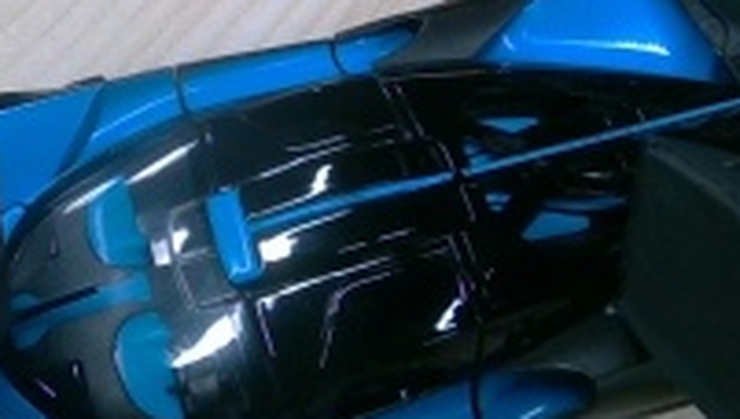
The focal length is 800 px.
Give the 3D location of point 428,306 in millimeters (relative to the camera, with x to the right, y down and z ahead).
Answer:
(6, 11, 99)

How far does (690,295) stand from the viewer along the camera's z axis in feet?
0.29

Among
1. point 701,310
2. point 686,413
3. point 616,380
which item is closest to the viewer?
point 701,310

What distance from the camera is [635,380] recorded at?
107 millimetres

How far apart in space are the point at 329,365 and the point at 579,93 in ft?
0.18

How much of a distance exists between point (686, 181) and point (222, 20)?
0.297ft

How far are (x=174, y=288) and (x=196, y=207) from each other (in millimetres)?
10

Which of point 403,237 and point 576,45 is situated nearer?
point 403,237

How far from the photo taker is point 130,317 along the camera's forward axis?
9.8 cm

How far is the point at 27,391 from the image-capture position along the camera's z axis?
0.308 ft

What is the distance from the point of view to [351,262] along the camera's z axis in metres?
0.10

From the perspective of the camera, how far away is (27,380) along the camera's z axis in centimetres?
9.4

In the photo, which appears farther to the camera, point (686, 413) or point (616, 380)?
point (686, 413)

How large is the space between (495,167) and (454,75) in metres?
0.02

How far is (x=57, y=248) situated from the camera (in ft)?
0.33

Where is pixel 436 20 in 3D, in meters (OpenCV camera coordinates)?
(0.010, -0.029, 0.123)

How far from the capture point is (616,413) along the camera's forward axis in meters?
0.11

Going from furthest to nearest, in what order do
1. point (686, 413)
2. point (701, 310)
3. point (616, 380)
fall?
point (686, 413) > point (616, 380) > point (701, 310)

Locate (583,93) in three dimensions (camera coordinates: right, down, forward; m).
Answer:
(0.029, -0.017, 0.119)

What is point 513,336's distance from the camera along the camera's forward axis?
0.10 metres

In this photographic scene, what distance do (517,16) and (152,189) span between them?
0.198ft
